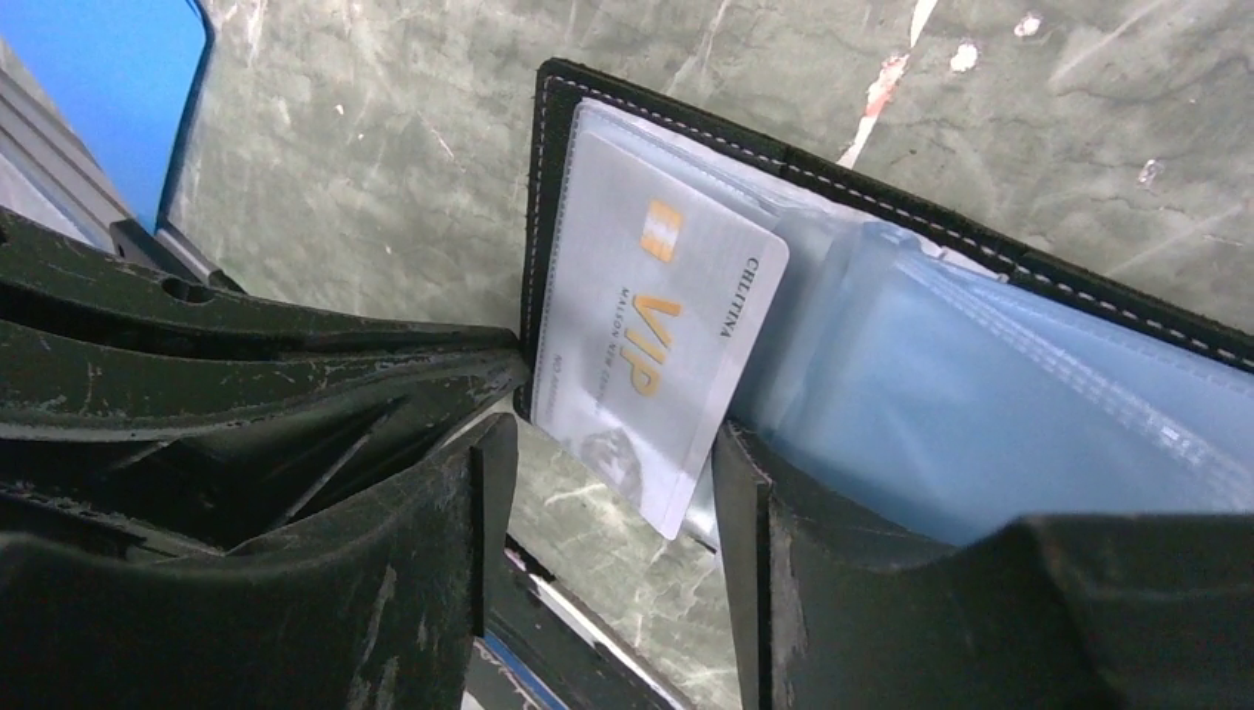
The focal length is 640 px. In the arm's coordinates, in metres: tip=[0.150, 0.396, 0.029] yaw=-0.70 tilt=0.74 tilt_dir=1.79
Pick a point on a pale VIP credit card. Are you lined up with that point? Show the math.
Pale VIP credit card: at (667, 266)
Going straight down, the gripper lands at: (633, 418)
Error right in the picture ≈ 0.010 m
Error up in the picture ≈ 0.040 m
Picture right, in the arm's axes = (cos(yaw), sin(yaw)) = (cos(-0.70), sin(-0.70)) = (0.765, -0.644)
Picture up, in the arm's axes = (-sin(yaw), cos(yaw)) = (0.644, 0.765)
Move = error right · picture right + error up · picture up = 0.010 · (0.765, -0.644) + 0.040 · (0.644, 0.765) = (0.033, 0.024) m
Goal = tip + move = (0.150, 0.396) + (0.033, 0.024) = (0.183, 0.420) m
Length of the move = √(0.033² + 0.024²) = 0.041 m
Lined up (within 0.02 m)? 0.041 ≥ 0.02, so no
